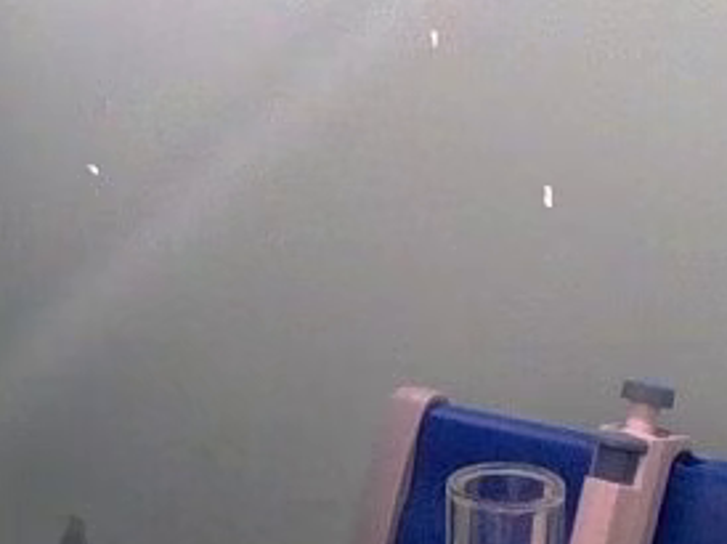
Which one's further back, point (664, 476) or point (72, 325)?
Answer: point (72, 325)
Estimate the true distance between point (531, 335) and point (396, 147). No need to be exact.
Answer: around 14 cm
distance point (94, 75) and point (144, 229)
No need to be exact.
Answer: around 13 cm
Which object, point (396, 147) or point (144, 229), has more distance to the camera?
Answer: point (144, 229)
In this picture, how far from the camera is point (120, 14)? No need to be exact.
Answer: around 79 cm
